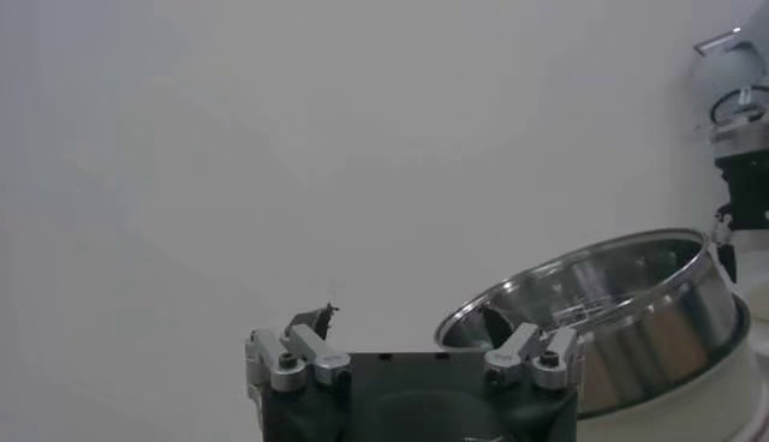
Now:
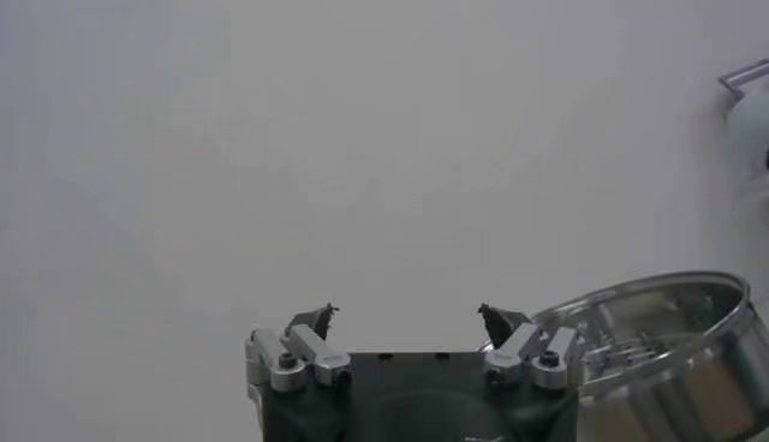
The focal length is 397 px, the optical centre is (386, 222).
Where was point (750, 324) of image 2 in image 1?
[708, 273]
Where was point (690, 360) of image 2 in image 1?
[650, 306]
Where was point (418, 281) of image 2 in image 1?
[399, 248]
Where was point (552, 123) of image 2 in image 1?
[531, 90]
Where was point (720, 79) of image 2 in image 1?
[695, 47]
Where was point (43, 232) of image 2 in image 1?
[12, 204]
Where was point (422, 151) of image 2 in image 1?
[402, 119]
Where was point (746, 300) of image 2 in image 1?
[704, 250]
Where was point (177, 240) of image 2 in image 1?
[154, 211]
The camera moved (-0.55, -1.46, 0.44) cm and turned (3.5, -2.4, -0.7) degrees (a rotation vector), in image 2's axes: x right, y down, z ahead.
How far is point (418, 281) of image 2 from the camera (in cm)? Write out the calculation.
Match in image 1: (399, 248)
Lens distortion: small
Corrected for the turn = (399, 248) rotated by (-3.5, 2.4, 0.7) degrees = (415, 273)
Parallax in y = 273 - 281 = -8 px, too small to triangulate
Depth ≈ 74.2 cm
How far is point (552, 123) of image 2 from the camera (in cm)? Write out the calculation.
Match in image 1: (531, 90)
Lens distortion: small
Corrected for the turn = (531, 90) rotated by (-3.5, 2.4, 0.7) degrees = (549, 116)
Parallax in y = 116 - 123 = -7 px, too small to triangulate
Depth ≈ 83.8 cm
